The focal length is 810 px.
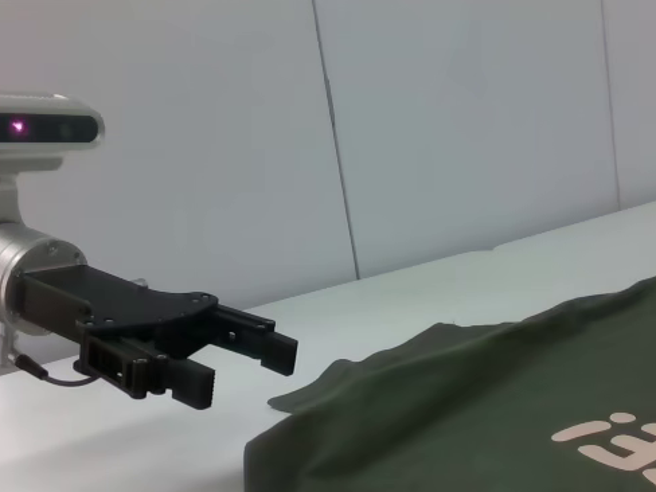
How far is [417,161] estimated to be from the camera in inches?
37.95

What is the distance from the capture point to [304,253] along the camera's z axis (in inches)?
36.32

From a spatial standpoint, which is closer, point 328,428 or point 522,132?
point 328,428

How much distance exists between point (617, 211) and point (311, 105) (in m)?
0.453

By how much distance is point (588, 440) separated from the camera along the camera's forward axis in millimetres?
436

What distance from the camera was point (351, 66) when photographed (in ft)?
3.024

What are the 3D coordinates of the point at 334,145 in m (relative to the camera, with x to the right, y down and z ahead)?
(0.007, -0.113, 0.924)

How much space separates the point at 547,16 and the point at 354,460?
28.79 inches

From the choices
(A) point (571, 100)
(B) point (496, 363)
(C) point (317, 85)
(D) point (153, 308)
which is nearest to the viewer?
(D) point (153, 308)

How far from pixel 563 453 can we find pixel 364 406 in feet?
0.413

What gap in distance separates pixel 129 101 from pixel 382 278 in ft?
1.086

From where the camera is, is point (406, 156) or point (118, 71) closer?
point (118, 71)

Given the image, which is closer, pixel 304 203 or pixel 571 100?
pixel 304 203

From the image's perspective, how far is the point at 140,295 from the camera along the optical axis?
0.462 metres

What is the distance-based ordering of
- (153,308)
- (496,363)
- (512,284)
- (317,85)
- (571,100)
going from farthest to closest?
(571,100)
(317,85)
(512,284)
(496,363)
(153,308)

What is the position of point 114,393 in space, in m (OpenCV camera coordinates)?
(-0.173, 0.120, 0.668)

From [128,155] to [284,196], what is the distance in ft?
0.566

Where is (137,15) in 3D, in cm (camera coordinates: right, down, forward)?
(-19.1, -23.2, 83.3)

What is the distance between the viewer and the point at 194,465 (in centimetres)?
50.9

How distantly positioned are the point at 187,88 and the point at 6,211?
0.393 metres

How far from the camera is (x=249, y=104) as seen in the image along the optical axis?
88.4 centimetres

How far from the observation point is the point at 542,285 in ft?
2.540

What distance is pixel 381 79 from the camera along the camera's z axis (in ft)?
3.072
